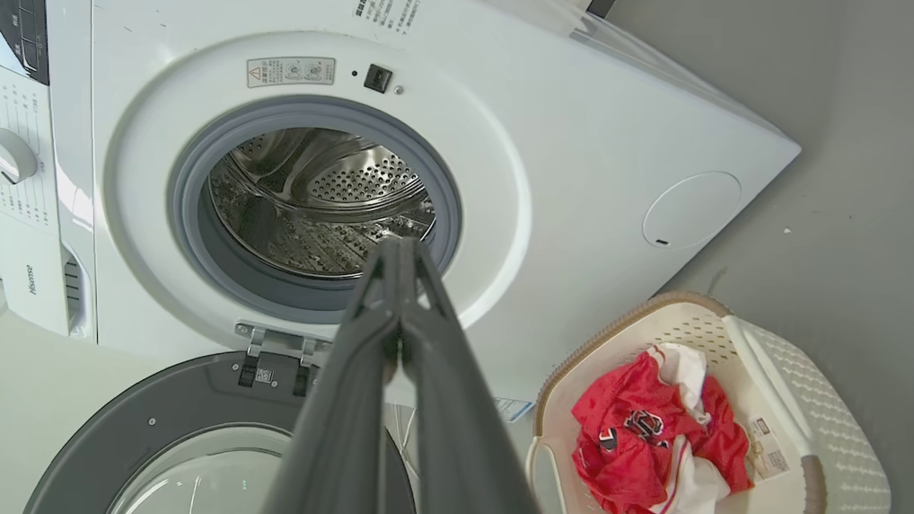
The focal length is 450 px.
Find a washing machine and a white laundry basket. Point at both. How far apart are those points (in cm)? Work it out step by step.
Washing machine: pixel (277, 91), depth: about 42.7 cm
White laundry basket: pixel (812, 511), depth: about 28.1 cm
Difference in the image plane: about 50.8 cm
Depth difference = 42.7 - 28.1 = 14.6 cm
Total distance = sqrt(difference in the image plane^2 + depth difference^2) = sqrt(50.8^2 + 14.6^2) = 52.9 cm
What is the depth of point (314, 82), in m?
0.422
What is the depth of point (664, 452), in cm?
47.2
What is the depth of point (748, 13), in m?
0.606
